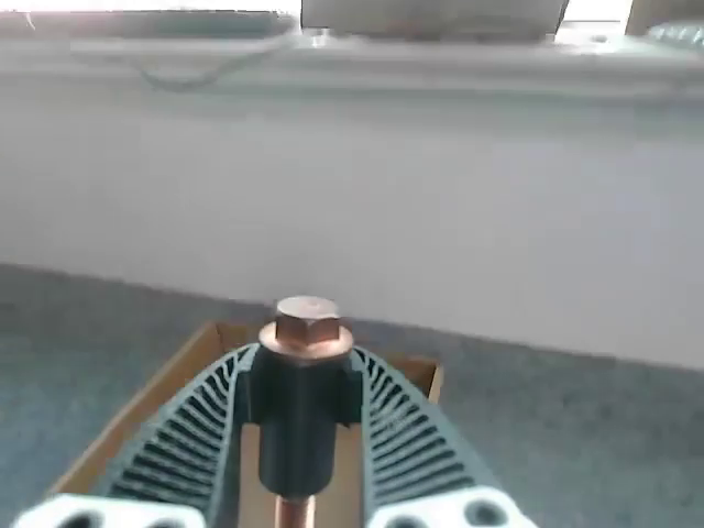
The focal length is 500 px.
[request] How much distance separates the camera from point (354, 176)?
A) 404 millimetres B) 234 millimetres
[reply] A)
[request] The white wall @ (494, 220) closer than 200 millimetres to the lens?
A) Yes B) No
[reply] B)
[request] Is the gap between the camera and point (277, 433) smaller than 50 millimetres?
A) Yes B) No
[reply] B)
